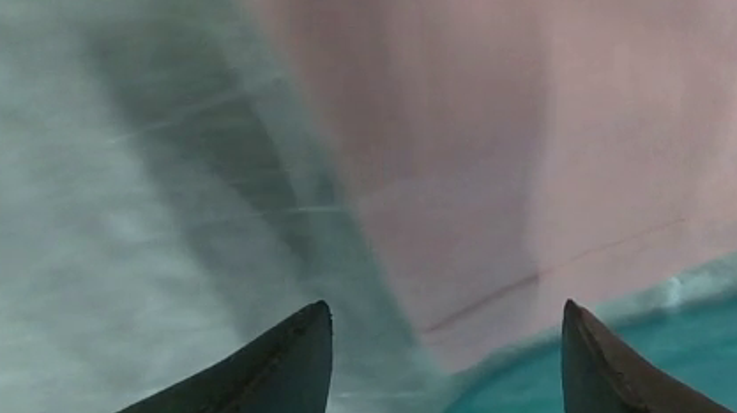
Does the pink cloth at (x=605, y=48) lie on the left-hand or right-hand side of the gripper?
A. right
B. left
A
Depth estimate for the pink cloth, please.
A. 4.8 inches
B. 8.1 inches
A
